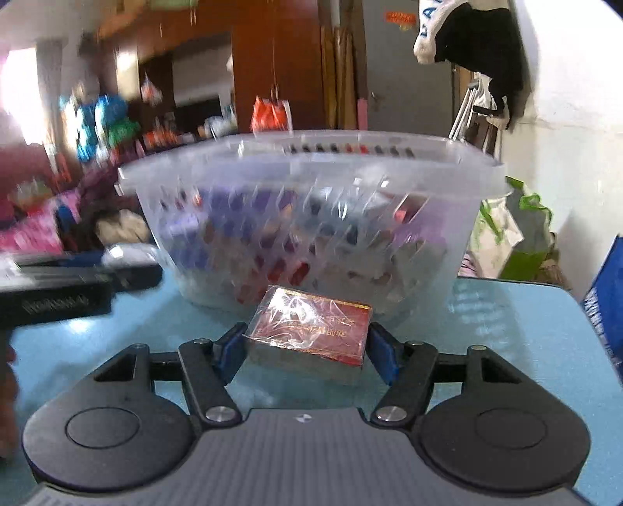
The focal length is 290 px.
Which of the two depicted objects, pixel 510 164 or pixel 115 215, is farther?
pixel 510 164

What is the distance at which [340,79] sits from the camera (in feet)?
7.058

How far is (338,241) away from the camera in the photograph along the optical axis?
0.164 m

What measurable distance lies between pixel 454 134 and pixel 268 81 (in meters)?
1.495

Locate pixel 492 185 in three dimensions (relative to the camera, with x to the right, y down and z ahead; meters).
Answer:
(0.092, -0.037, 0.120)

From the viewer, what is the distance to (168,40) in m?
1.975

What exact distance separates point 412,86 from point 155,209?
2.546 m

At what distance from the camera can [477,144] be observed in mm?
1313

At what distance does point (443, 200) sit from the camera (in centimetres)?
13.2

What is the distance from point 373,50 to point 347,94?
48.9cm

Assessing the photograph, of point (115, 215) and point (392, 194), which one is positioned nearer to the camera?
point (392, 194)

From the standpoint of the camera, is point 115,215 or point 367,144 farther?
point 115,215

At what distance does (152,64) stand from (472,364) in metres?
3.539

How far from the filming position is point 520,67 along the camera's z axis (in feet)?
2.357

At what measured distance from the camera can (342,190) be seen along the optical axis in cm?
13.5

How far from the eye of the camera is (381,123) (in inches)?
89.88

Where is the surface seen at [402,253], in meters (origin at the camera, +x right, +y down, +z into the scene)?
(0.052, -0.003, 0.155)

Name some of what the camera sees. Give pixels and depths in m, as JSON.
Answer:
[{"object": "basket", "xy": [307, 217], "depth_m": 0.161}, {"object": "red box", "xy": [309, 325], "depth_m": 0.121}]
